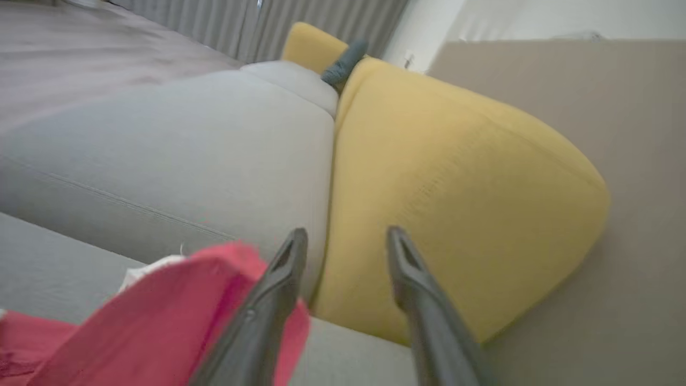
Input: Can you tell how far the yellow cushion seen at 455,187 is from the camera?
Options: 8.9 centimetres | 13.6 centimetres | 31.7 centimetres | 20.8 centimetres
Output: 31.7 centimetres
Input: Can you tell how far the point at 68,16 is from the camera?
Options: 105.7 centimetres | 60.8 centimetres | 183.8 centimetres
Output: 183.8 centimetres
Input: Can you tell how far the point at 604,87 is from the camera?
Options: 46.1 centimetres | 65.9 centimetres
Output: 46.1 centimetres
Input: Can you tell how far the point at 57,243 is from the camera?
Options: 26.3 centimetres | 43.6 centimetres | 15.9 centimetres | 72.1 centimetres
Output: 26.3 centimetres
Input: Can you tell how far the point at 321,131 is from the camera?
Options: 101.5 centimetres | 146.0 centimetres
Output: 101.5 centimetres
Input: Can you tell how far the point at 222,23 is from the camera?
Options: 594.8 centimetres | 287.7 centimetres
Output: 287.7 centimetres
